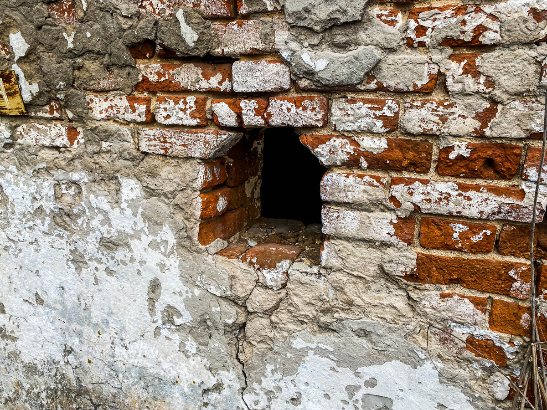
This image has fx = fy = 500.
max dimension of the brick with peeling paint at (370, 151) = 23.5 cm.
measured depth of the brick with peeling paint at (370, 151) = 89.7 cm.
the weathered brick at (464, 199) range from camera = 86.0 cm.
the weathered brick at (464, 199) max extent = 26.6 cm.
